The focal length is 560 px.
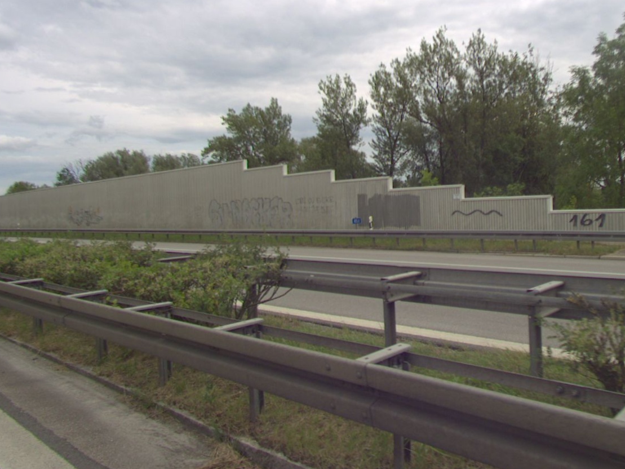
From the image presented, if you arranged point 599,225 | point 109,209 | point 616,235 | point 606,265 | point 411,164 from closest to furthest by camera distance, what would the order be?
1. point 606,265
2. point 616,235
3. point 599,225
4. point 109,209
5. point 411,164

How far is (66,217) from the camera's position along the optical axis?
5473 cm

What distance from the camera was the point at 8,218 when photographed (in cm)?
6926

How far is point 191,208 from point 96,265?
30075 mm

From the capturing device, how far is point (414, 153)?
54.1 m

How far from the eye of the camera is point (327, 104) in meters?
63.6

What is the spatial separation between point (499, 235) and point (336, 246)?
8349 mm

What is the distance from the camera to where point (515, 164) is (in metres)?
48.2

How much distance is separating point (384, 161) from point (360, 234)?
1486 inches

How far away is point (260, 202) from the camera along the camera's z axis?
104 feet

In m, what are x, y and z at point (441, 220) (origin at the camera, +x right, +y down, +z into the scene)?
(5.28, -0.54, 22.45)

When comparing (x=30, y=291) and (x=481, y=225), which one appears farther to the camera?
(x=481, y=225)

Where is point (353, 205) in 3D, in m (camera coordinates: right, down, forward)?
(1.93, -1.33, 26.14)

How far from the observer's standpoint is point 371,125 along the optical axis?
61590 mm

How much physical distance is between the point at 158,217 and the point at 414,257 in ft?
88.9

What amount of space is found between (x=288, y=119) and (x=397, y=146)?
23228 millimetres

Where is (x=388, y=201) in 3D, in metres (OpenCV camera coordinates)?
(3.36, -1.40, 24.51)

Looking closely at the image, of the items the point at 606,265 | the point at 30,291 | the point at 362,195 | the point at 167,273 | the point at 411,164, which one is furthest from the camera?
the point at 411,164

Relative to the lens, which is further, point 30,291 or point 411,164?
point 411,164

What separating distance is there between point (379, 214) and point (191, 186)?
1654cm

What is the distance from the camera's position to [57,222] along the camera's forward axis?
185 feet

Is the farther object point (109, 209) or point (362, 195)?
point (109, 209)

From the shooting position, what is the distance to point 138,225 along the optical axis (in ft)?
143
